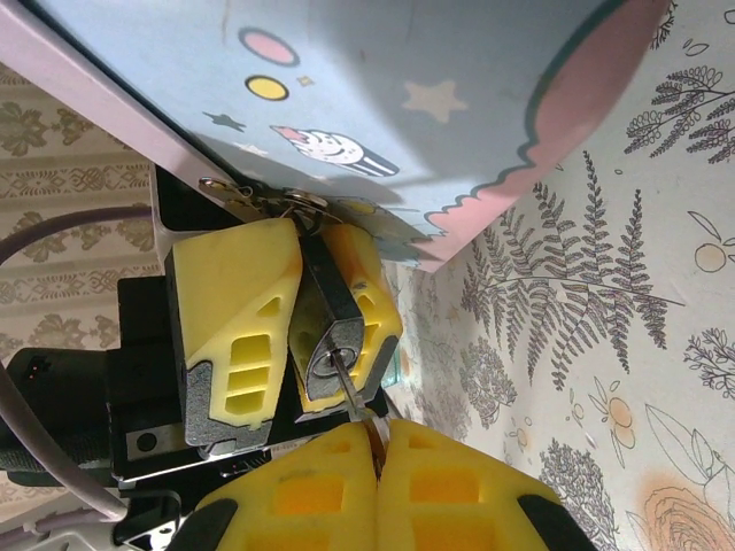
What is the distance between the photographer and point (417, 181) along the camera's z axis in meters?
0.075

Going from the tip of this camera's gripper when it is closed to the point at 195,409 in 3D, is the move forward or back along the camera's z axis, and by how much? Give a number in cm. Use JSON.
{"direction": "forward", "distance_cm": 2.3}

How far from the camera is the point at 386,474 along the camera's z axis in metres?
0.069

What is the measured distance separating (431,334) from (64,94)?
12.46 inches

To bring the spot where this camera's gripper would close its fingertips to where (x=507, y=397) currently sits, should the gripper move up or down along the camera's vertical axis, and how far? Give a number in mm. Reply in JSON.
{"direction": "down", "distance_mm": 31}

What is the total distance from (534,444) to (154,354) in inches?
6.97

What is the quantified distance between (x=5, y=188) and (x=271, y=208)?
0.669 m

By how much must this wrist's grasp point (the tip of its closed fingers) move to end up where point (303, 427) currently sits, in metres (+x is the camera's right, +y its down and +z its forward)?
(-0.024, 0.017, 0.060)

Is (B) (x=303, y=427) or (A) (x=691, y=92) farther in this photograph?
(B) (x=303, y=427)

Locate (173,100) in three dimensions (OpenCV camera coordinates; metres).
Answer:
(-0.028, -0.025, 0.063)

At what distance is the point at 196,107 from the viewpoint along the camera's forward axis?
6.4cm

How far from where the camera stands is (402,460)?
0.073 m

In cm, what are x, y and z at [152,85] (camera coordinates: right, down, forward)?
(-2.9, -2.5, 5.9)

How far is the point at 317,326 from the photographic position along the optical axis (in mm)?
101

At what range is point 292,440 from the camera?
5.98 inches

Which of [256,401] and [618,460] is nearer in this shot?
[256,401]

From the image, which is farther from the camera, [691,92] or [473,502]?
[691,92]

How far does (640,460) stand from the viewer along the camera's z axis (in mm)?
151

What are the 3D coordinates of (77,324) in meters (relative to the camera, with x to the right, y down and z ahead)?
(-0.413, 0.069, 0.625)

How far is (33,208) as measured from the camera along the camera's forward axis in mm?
597

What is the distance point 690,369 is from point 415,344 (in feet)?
0.937

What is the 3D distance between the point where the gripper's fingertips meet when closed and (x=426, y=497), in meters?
0.023

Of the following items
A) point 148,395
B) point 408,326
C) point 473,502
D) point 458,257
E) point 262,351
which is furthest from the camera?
point 408,326

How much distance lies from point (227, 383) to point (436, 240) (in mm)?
65

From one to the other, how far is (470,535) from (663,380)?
0.111 meters

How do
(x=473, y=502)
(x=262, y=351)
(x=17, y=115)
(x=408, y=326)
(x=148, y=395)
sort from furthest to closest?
(x=17, y=115)
(x=408, y=326)
(x=148, y=395)
(x=262, y=351)
(x=473, y=502)

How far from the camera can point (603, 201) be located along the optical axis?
154mm
